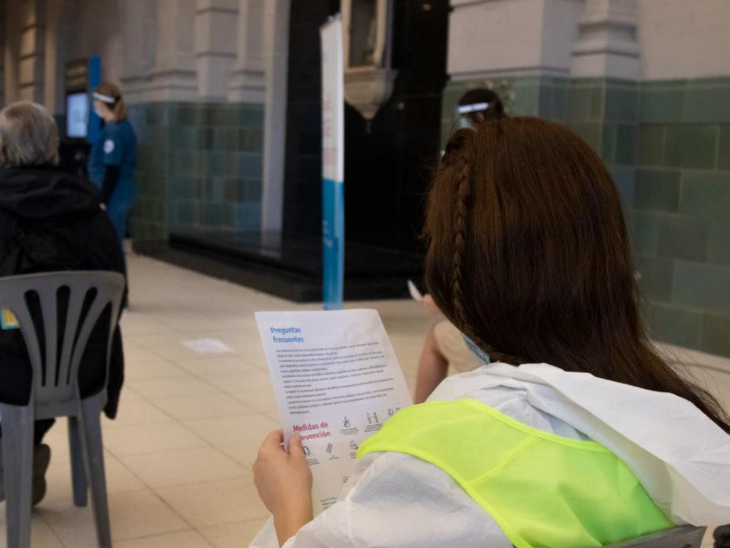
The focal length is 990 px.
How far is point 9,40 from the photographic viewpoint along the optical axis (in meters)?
18.2

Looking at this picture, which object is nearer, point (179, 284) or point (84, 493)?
point (84, 493)

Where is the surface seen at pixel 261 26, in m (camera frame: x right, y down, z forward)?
(-1.11, -2.65, 10.63)

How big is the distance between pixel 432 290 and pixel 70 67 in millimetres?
13702

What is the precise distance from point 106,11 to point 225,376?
10942 millimetres

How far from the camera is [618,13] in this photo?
6.25 metres

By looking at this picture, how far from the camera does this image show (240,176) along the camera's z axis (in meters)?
10.7

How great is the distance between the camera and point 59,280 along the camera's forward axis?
272 cm

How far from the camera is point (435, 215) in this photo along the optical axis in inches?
43.1

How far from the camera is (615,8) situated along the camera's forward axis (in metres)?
6.25

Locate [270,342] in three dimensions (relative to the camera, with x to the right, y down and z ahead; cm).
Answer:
(-11, 8, 121)

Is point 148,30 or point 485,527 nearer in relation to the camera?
point 485,527

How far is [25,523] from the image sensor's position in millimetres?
2689

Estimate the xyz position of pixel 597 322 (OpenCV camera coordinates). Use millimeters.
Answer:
(248, 52, 1068)

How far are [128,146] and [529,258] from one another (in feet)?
20.5

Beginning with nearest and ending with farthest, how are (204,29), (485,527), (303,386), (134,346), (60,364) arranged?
(485,527) < (303,386) < (60,364) < (134,346) < (204,29)

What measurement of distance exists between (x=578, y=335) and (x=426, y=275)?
178mm

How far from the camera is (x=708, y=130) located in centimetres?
577

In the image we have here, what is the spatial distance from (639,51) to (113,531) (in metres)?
4.67

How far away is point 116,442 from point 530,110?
359 centimetres

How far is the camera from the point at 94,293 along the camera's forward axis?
2836mm

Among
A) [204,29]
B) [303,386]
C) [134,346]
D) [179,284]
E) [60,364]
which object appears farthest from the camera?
[204,29]
